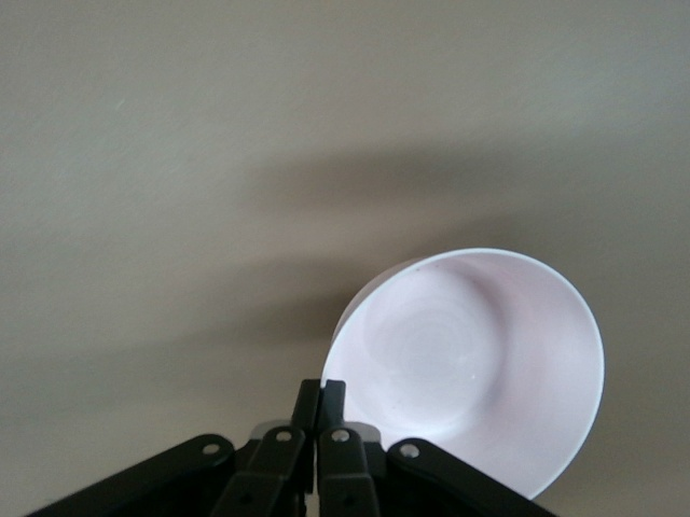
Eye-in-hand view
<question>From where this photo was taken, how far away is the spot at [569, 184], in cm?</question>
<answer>around 26.1 centimeters</answer>
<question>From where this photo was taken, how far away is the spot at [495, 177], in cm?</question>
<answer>around 25.5 centimeters</answer>
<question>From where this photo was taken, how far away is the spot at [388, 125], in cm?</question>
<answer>around 24.1 centimeters</answer>
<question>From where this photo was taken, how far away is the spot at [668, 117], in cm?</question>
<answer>around 25.9 centimeters</answer>
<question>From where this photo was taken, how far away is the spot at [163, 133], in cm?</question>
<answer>around 22.9 centimeters</answer>
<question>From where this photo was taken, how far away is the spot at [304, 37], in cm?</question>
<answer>around 22.6 centimeters</answer>
